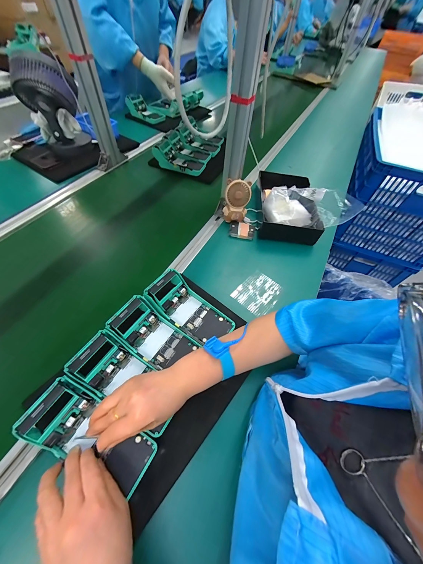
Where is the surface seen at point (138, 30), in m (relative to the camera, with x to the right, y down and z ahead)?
(-0.311, -1.073, 0.953)

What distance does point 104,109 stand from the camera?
642mm

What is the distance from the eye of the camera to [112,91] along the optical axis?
3.361ft

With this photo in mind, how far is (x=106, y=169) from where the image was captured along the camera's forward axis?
0.76m

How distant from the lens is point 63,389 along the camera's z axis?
0.961ft

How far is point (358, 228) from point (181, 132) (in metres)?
0.83

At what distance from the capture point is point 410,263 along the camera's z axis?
3.104ft

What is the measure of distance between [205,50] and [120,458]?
2.43 metres

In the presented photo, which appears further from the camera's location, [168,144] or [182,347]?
[168,144]

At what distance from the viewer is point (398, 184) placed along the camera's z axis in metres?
0.74

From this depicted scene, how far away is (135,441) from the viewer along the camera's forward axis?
0.30m

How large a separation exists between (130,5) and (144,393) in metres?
1.39

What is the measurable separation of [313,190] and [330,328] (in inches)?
16.30

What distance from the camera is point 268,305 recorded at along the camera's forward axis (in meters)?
0.47

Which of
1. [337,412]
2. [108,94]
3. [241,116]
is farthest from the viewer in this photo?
[108,94]

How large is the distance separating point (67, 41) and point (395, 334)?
89.0 cm

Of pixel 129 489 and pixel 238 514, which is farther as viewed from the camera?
pixel 129 489

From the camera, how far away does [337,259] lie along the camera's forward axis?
1106 mm

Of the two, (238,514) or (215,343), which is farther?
(215,343)

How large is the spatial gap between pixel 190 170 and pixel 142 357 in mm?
634

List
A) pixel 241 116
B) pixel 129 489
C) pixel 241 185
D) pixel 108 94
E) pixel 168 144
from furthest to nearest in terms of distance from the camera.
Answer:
pixel 108 94
pixel 168 144
pixel 241 185
pixel 241 116
pixel 129 489

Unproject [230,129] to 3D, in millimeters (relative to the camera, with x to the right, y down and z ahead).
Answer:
(45, -348, 502)

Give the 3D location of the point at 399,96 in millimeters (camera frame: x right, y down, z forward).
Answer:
(1068, -1050, 1239)
